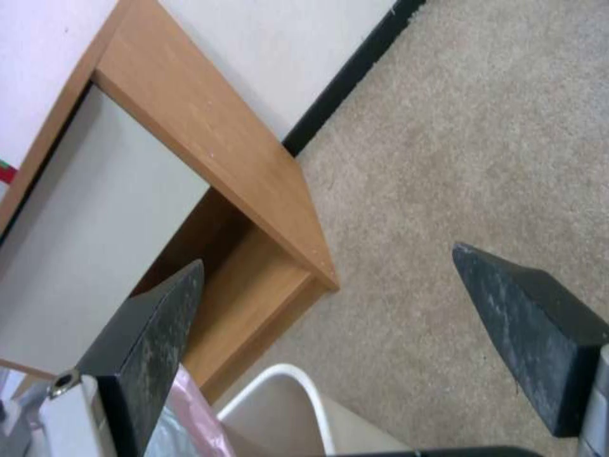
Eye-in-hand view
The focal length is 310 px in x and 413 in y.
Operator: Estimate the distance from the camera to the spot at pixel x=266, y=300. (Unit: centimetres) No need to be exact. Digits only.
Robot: 59
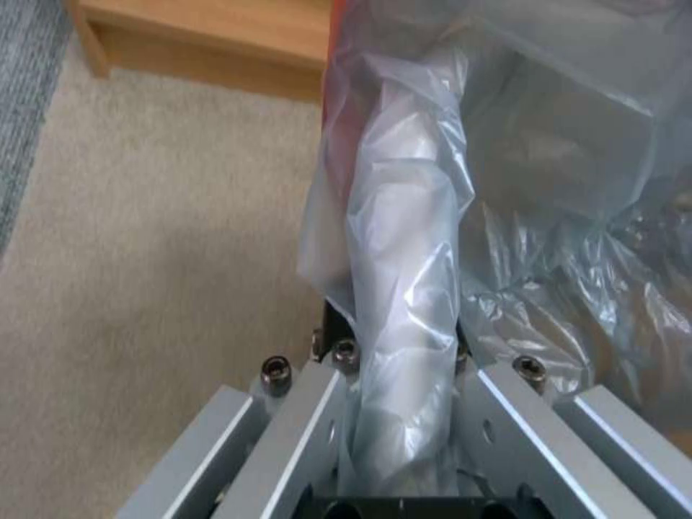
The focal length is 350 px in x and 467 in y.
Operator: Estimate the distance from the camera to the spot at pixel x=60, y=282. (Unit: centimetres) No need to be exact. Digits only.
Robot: 32
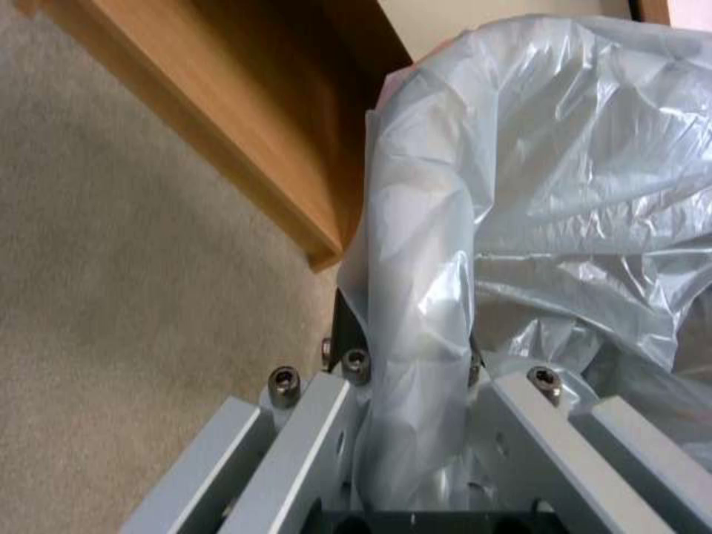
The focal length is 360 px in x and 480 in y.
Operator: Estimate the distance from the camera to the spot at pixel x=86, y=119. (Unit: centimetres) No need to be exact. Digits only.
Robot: 36
